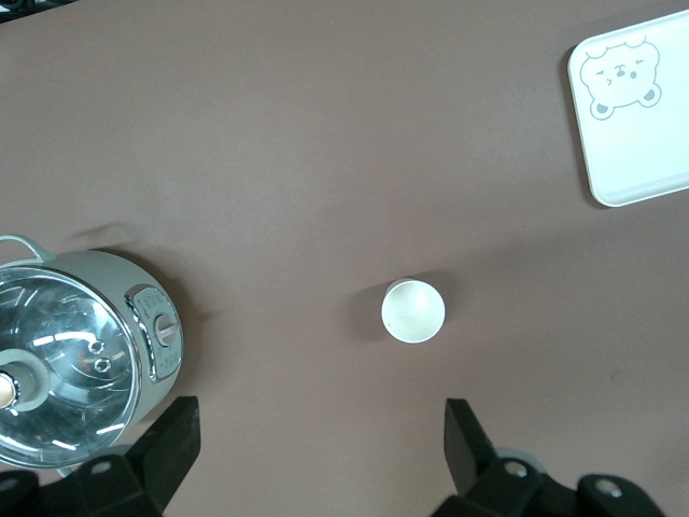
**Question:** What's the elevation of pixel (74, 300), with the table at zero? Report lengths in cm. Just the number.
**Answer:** 8.6

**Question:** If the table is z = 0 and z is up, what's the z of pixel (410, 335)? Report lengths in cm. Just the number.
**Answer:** 7.7

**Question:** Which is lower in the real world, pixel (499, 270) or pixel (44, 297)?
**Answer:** pixel (499, 270)

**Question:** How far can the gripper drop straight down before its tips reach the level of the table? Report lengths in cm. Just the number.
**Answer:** 42.3

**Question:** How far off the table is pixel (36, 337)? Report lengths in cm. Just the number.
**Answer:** 7.8

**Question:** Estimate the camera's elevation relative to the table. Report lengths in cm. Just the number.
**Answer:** 57.8

